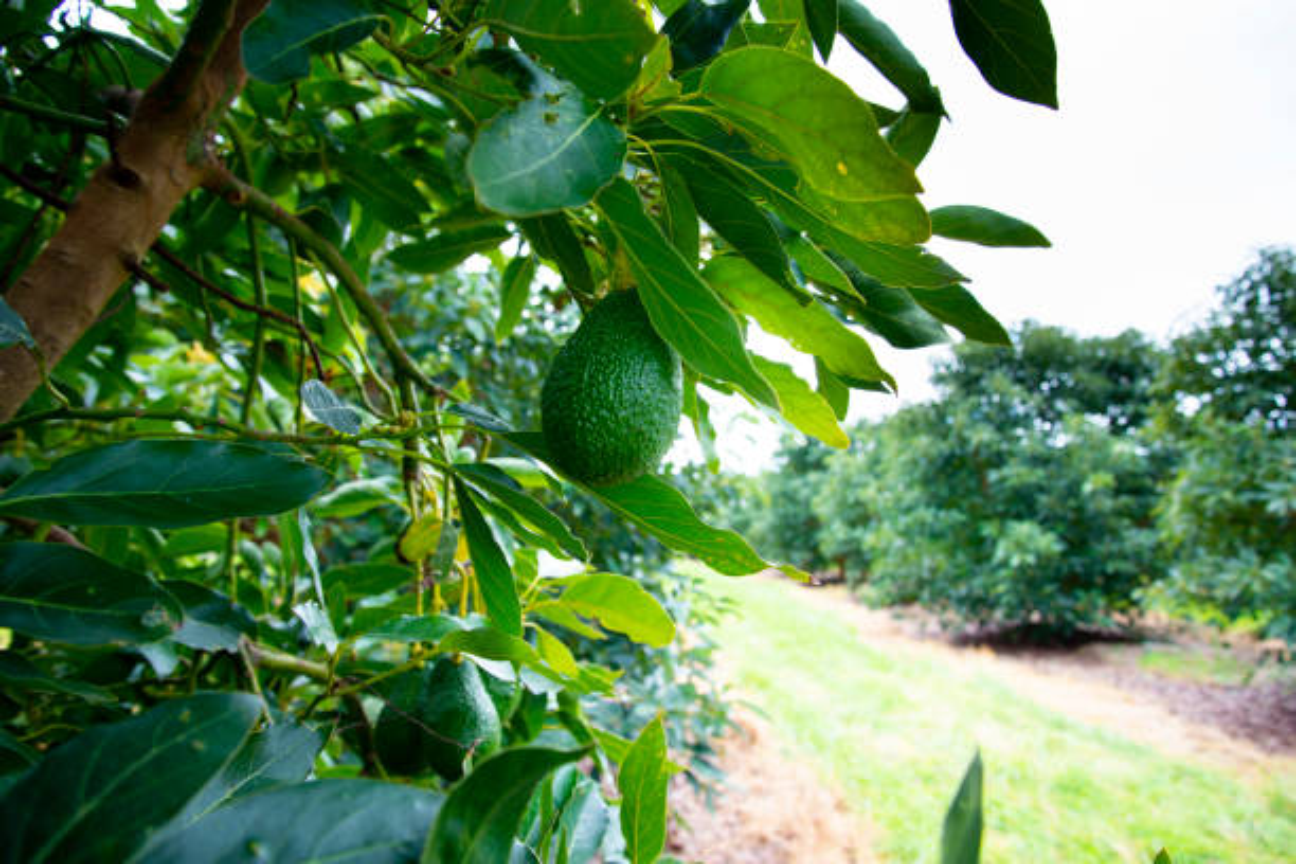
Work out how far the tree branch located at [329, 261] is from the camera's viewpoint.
534 millimeters or so.
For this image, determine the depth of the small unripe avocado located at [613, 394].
Looks like 410 millimeters.
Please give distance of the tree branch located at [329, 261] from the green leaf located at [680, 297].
Roughly 287 millimeters in a straight line.
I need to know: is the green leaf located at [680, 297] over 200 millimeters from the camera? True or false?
True
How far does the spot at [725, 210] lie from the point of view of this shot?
It's 378 millimeters away.
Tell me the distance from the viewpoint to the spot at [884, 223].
Roughly 353 millimeters.
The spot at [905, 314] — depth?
I'd estimate 455 millimeters.
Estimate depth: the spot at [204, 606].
Close to 454 millimeters.
